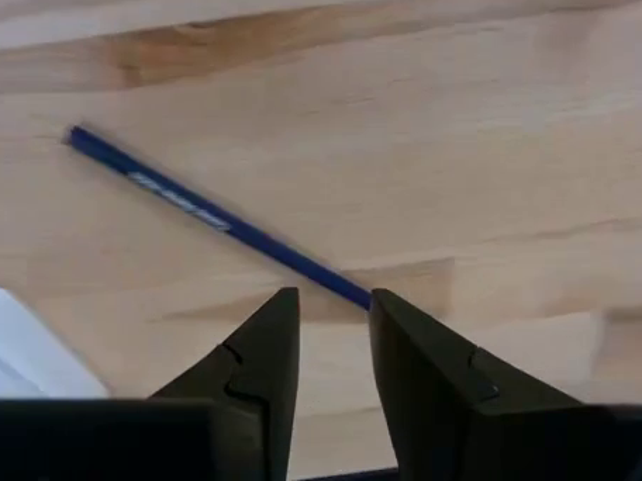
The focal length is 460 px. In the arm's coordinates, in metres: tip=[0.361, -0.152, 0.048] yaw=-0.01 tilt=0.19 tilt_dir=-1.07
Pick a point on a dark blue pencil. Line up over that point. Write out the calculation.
Dark blue pencil: pixel (206, 218)
Spot straight below the gripper: (312, 201)
Error right in the image ≈ -0.038 m
Error up in the image ≈ -0.004 m
Image right, in the arm's axes = (cos(yaw), sin(yaw)) = (cos(-0.01), sin(-0.01)) = (1.000, -0.010)
Image up, in the arm's axes = (-sin(yaw), cos(yaw)) = (0.010, 1.000)
Move = error right × image right + error up × image up = -0.038 × (1.000, -0.010) + (-0.004) × (0.010, 1.000) = (-0.038, -0.004) m
Target = tip + move = (0.361, -0.152) + (-0.038, -0.004) = (0.323, -0.156) m
Distance to move = √((-0.038)² + (-0.004)²) = 0.038 m
Lined up before moving (within 0.02 m)? 0.038 ≥ 0.02, so no
